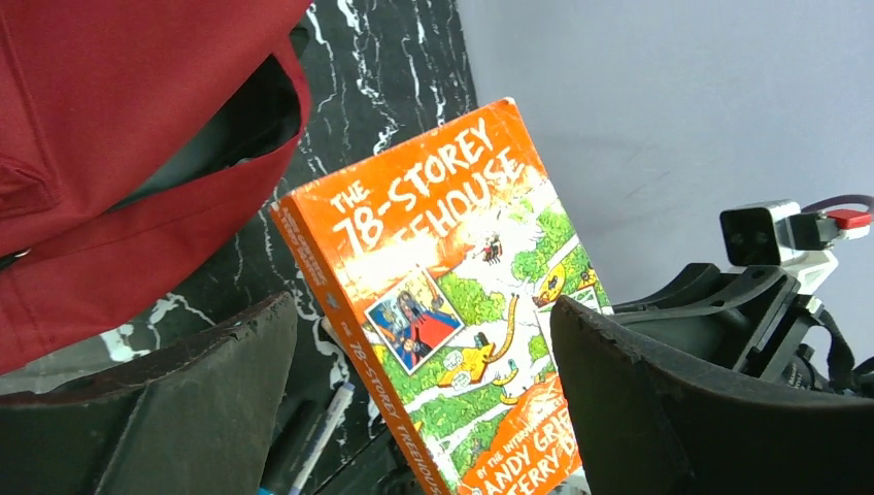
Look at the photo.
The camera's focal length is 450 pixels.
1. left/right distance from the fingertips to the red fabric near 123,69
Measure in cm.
14.6 cm left
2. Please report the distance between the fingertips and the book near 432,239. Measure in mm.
76 mm
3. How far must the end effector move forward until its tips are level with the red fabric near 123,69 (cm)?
12.2 cm
